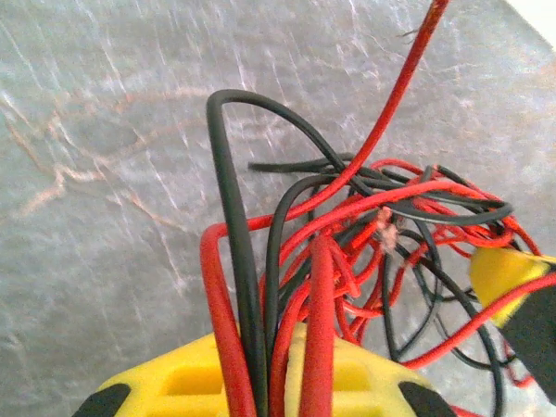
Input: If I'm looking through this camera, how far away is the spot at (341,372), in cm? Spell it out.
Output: seven centimetres
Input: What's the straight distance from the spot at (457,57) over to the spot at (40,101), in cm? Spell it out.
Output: thirty-three centimetres
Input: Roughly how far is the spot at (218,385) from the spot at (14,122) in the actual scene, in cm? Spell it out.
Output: ten centimetres
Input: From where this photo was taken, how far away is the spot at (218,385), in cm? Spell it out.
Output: eight centimetres
